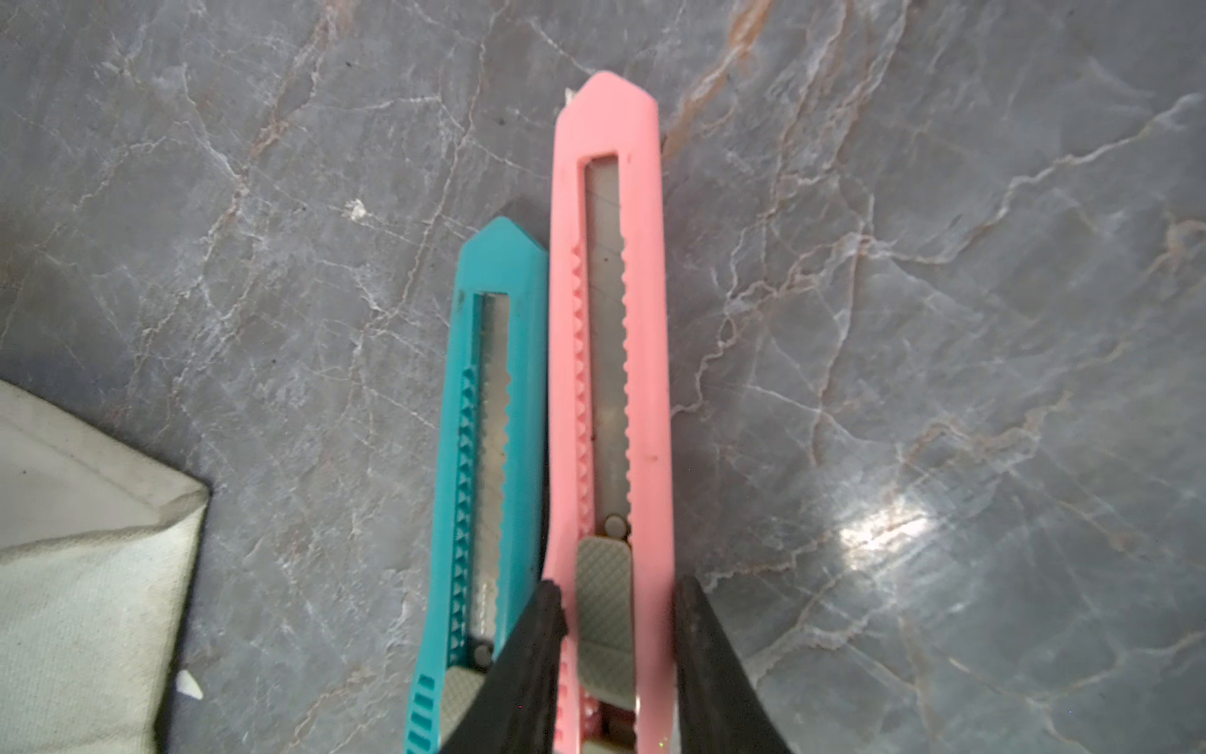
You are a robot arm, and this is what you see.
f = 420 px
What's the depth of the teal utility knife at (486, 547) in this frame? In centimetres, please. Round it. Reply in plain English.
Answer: The camera is 10 cm from the teal utility knife at (486, 547).
